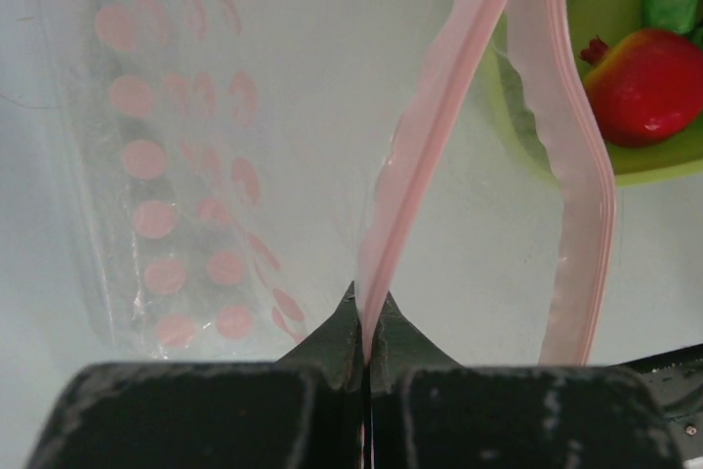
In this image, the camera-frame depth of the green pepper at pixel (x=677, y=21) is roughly 281 mm.
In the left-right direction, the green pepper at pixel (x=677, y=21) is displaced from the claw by 206 mm to the right.
